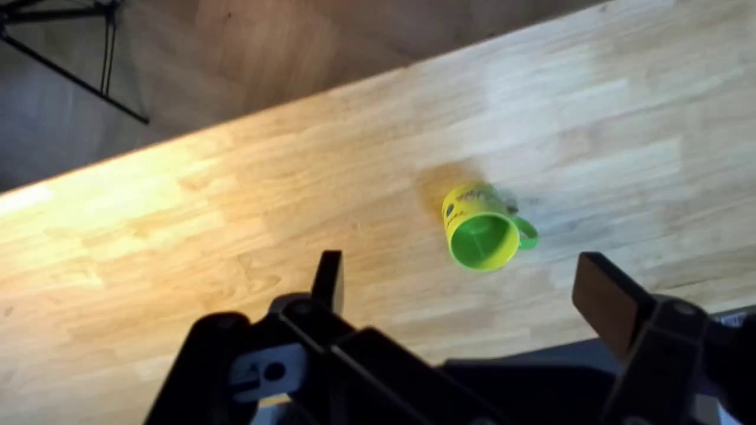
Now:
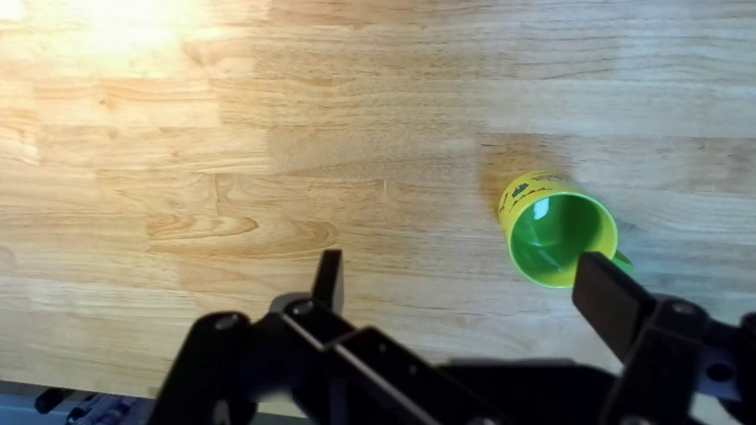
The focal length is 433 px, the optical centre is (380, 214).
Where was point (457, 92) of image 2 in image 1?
[385, 152]
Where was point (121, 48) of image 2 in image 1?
[135, 195]
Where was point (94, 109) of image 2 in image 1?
[131, 241]
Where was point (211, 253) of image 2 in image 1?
[255, 306]
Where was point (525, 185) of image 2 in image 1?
[452, 206]
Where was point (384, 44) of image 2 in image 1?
[322, 137]
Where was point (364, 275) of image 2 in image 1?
[367, 287]
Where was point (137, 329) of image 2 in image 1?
hidden
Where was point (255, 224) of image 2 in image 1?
[278, 278]
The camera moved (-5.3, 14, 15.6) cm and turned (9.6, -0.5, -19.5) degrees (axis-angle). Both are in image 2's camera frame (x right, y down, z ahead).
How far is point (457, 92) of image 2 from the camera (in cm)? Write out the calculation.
Match in image 1: (385, 152)
Lens distortion: small
Without the rotation = (385, 152) rotated by (-9.6, 0.5, 19.5) degrees = (397, 229)
Disparity in y = 229 - 92 = 137 px
Pixels from centre = 229 - 214 = 15 px
Depth = (focal length · move down - pixels from centre · move ahead) / disparity = (433 · 14 - 15 · 15.6) / 137 = (6062 - 234) / 137 = 5828 / 137 = 42.5 cm
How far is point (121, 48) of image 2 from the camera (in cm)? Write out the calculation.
Match in image 1: (135, 195)
Lens distortion: small
Without the rotation = (135, 195) rotated by (-9.6, 0.5, 19.5) degrees = (150, 187)
Disparity in y = 187 - 48 = 139 px
Pixels from centre = 187 - 214 = -27 px
Depth = (focal length · move down - pixels from centre · move ahead) / disparity = (433 · 14 - (-27) · 15.6) / 139 = (6062 - (-421.2)) / 139 = 6483.2 / 139 = 46.6 cm
